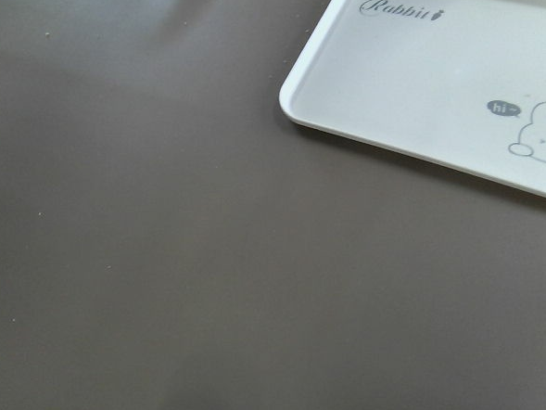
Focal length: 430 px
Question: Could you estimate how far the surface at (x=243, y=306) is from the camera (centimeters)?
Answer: Around 37.5 cm

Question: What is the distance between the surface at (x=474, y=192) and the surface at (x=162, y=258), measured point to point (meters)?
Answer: Around 0.288 m

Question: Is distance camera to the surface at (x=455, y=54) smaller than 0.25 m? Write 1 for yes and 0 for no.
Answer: 0

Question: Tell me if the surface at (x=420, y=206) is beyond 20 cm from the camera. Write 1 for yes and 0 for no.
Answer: 1

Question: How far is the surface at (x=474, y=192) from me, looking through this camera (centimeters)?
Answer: Around 37.1 cm

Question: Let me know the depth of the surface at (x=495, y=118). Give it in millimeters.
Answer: Around 386 mm

